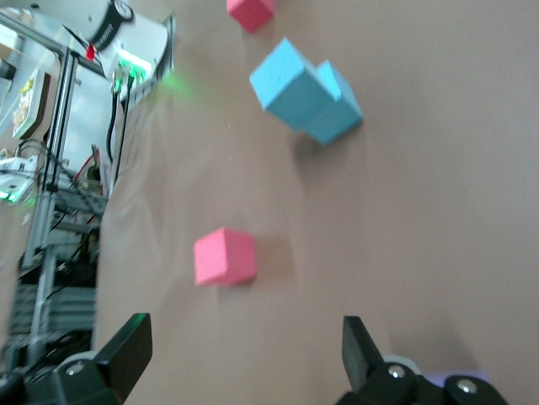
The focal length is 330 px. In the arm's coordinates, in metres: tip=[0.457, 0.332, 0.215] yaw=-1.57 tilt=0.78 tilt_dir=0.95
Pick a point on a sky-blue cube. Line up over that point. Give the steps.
Sky-blue cube: at (290, 90)
Going straight down, the gripper lands at: (396, 312)
Error right in the picture ≈ -0.045 m
Error up in the picture ≈ 0.221 m
Picture right, in the arm's axes = (cos(yaw), sin(yaw)) = (cos(-1.57), sin(-1.57)) = (0.001, -1.000)
Picture up, in the arm's axes = (-sin(yaw), cos(yaw)) = (1.000, 0.001)
Move = error right × picture right + error up × picture up = -0.045 × (0.001, -1.000) + 0.221 × (1.000, 0.001) = (0.221, 0.045) m
New position = tip + move = (0.457, 0.332) + (0.221, 0.045) = (0.678, 0.377) m
Length of the move = √(0.221² + 0.045²) = 0.226 m
Lined up to begin with (within 0.02 m)? 0.226 ≥ 0.02, so no
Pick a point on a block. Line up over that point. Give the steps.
Block: at (225, 259)
Going straight down, the gripper lands at: (396, 312)
Error right in the picture ≈ -0.184 m
Error up in the picture ≈ 0.064 m
Picture right, in the arm's axes = (cos(yaw), sin(yaw)) = (cos(-1.57), sin(-1.57)) = (0.001, -1.000)
Picture up, in the arm's axes = (-sin(yaw), cos(yaw)) = (1.000, 0.001)
Move = error right × picture right + error up × picture up = -0.184 × (0.001, -1.000) + 0.064 × (1.000, 0.001) = (0.064, 0.184) m
New position = tip + move = (0.457, 0.332) + (0.064, 0.184) = (0.521, 0.516) m
Length of the move = √(0.064² + 0.184²) = 0.195 m
Lined up to begin with (within 0.02 m)? 0.195 ≥ 0.02, so no
